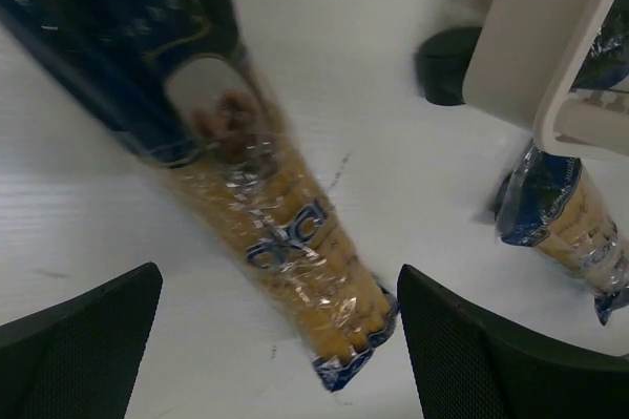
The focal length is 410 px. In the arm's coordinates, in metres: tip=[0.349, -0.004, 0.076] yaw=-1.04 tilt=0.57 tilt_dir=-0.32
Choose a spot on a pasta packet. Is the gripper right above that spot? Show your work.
Pasta packet: pixel (552, 212)
Where the gripper would land: (250, 236)
Gap right in the image ≈ 0.213 m
Gap up in the image ≈ -0.038 m (measured in the arm's xy plane; from this camera angle, the point appears above the landing spot)
Image right, in the arm's axes = (cos(yaw), sin(yaw)) = (cos(-1.04), sin(-1.04)) = (0.506, -0.862)
Image up, in the arm's axes = (-sin(yaw), cos(yaw)) = (0.862, 0.506)
Move = gap right · image right + gap up · image up = 0.213 · (0.506, -0.862) + (-0.038) · (0.862, 0.506) = (0.075, -0.203) m
Target = tip + move = (0.349, -0.004) + (0.075, -0.203) = (0.424, -0.207) m
Length of the move = √(0.075² + (-0.203)²) = 0.216 m
Lined up (within 0.02 m)? 0.216 ≥ 0.02, so no
